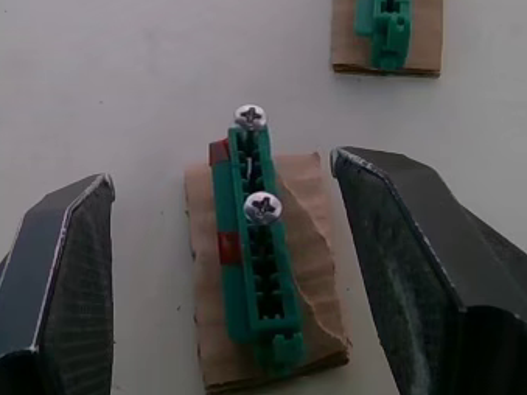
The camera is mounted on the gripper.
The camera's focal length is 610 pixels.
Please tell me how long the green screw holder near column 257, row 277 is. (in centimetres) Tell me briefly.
Taking its longest dimension, the green screw holder near column 257, row 277 measures about 4.6 cm.
